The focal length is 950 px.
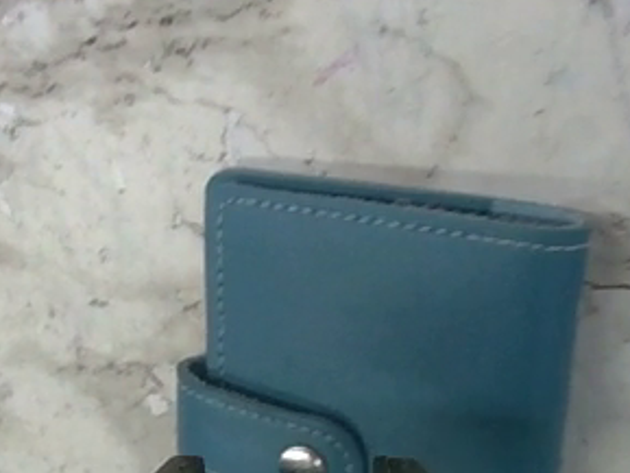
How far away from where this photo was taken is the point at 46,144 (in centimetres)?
21.7

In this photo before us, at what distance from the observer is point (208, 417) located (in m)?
0.192

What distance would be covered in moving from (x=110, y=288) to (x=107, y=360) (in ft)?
0.060

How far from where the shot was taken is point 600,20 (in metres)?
0.162

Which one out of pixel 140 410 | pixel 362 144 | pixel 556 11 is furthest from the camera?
pixel 140 410

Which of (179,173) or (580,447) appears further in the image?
(179,173)

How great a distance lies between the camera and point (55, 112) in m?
0.214

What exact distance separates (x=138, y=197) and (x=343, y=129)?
51 mm

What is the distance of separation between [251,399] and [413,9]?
0.080 meters

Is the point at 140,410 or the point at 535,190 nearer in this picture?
the point at 535,190

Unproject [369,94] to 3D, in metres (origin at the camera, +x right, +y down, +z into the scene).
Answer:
(0.010, -0.026, 0.182)

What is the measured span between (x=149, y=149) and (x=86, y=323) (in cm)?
4.7

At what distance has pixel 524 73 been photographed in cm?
16.9

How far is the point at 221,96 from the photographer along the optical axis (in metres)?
0.196

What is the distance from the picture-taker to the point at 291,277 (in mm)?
179

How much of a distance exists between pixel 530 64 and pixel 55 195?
11.1 centimetres

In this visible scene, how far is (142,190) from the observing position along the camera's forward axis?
0.209 metres

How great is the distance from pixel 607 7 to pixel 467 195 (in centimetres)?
4.0

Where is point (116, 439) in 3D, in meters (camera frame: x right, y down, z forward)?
(-0.049, 0.050, 0.229)

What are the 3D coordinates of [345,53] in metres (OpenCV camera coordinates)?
(0.006, -0.034, 0.182)

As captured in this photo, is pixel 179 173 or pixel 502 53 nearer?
pixel 502 53

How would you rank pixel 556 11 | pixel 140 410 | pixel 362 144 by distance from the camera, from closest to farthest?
pixel 556 11 → pixel 362 144 → pixel 140 410

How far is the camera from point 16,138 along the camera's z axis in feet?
0.723
